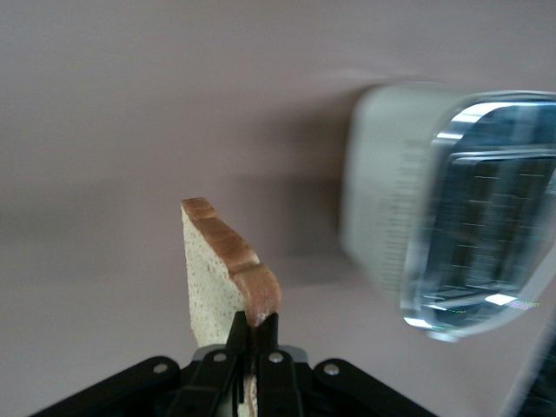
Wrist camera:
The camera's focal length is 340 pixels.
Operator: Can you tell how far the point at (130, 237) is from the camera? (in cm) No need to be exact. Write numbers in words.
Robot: Forty-three centimetres.
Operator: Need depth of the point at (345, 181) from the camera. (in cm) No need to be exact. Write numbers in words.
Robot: Forty-seven centimetres.
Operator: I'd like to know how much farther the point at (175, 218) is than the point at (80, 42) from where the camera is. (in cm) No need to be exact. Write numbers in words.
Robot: Nine centimetres.
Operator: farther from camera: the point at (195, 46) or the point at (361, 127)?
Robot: The point at (361, 127).
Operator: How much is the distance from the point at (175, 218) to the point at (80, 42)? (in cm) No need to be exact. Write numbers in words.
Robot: Twenty-one centimetres.
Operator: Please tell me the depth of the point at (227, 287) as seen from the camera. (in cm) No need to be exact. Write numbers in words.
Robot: Sixteen centimetres.
